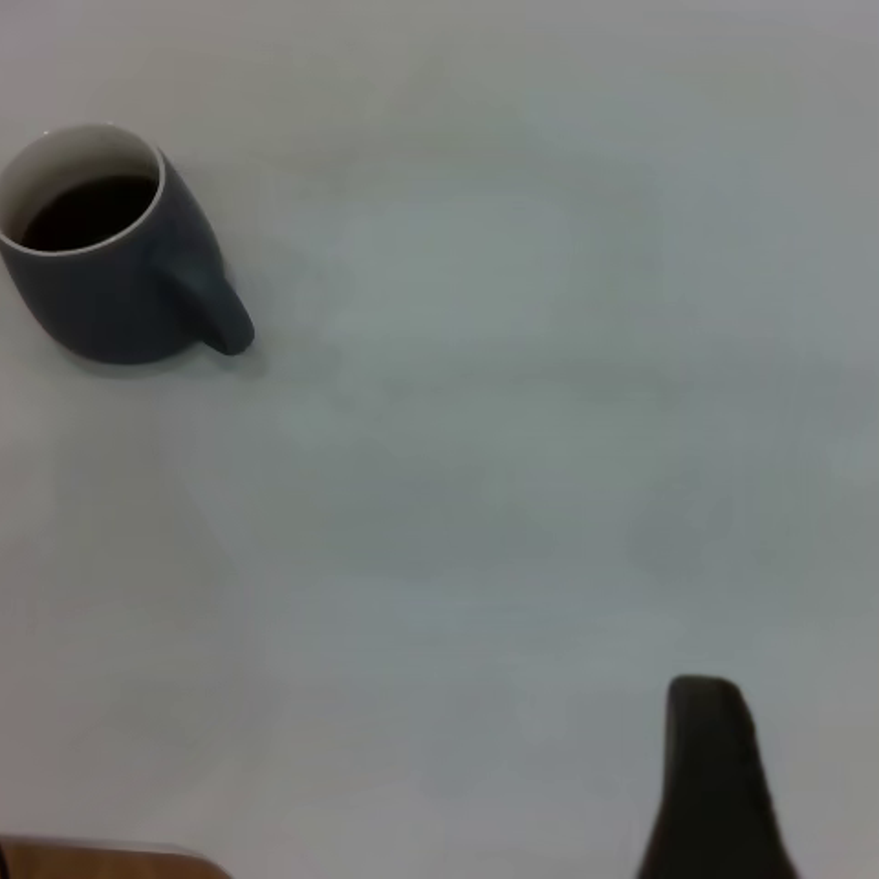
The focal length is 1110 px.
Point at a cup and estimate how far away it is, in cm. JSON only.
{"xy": [112, 277], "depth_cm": 49.5}
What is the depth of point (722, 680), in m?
0.475
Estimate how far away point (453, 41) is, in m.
0.662
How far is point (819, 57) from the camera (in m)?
0.653
